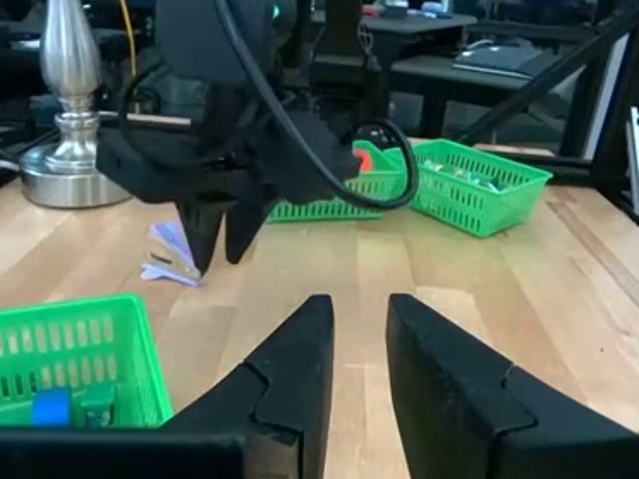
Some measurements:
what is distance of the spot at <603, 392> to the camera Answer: The depth is 37.9 centimeters.
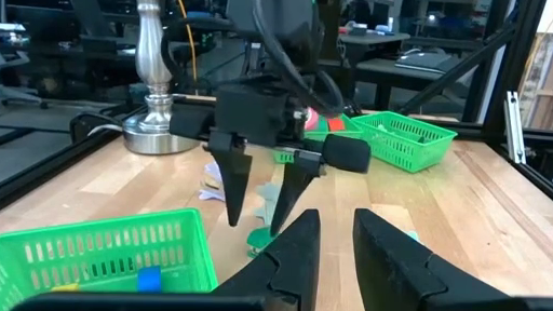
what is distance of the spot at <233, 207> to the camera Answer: The depth is 33.2 centimeters.
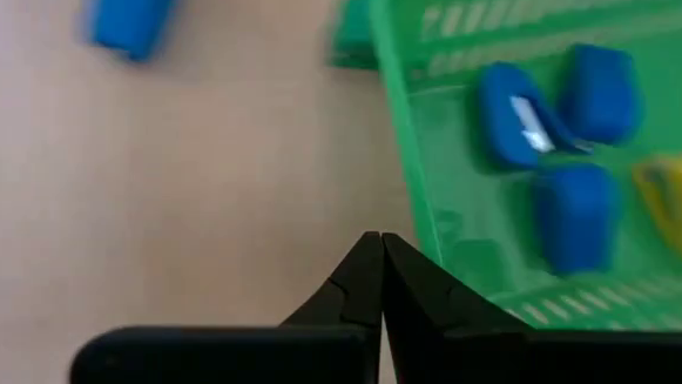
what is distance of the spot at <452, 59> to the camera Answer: The depth is 13.9 centimeters.
